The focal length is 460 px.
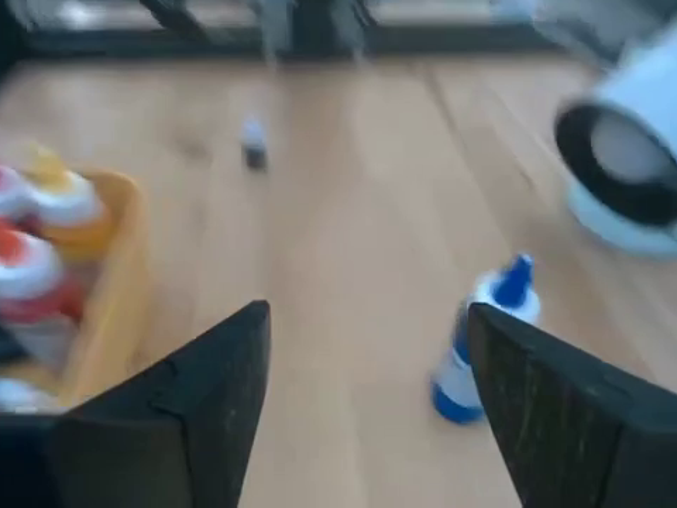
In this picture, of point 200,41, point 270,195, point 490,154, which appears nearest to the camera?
point 270,195

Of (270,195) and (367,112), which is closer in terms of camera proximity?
(270,195)

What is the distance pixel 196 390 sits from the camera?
2.57 inches

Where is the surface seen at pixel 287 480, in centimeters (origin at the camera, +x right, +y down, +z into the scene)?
(-2.6, 11.4, 23.0)

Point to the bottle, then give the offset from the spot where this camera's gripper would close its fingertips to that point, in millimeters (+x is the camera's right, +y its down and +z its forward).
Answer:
[456,378], offset (50, 44, 122)

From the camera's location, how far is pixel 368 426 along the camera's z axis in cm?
25.1

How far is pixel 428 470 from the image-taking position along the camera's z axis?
0.777 ft

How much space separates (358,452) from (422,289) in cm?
12.2

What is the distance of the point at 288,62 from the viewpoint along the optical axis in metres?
0.563

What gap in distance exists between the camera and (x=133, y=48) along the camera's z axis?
0.541 metres

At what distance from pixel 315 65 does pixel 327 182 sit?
0.234 m

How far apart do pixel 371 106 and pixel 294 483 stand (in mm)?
386

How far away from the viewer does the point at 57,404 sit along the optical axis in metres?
0.215

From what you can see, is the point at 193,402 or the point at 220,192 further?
the point at 220,192

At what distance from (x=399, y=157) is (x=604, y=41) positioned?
0.379m

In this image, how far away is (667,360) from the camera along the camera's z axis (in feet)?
0.945

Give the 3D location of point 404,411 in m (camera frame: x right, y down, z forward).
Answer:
(0.037, 0.089, 0.259)

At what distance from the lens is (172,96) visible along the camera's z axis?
1.628 feet
